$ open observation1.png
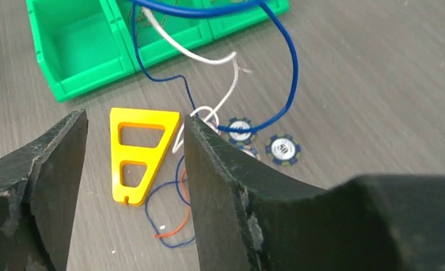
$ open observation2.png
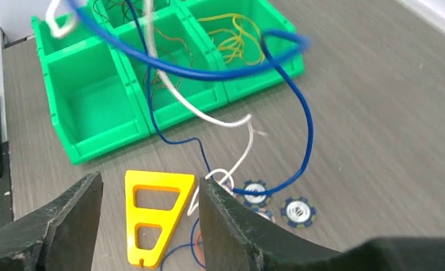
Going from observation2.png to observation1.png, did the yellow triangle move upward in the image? Yes.
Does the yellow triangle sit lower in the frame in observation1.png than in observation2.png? No.
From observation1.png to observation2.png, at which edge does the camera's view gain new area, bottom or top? Top.
